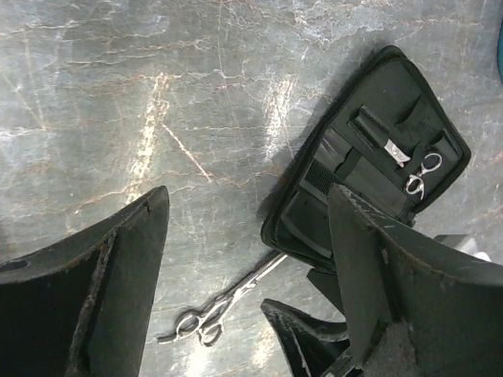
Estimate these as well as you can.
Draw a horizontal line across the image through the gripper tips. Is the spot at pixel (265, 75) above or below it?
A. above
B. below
A
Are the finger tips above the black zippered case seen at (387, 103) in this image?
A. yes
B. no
B
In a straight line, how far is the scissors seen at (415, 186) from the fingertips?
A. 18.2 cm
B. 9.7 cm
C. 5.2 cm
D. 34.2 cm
D
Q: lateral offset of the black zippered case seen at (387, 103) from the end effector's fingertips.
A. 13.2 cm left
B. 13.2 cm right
B
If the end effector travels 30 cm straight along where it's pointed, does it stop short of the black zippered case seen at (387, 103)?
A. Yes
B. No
B
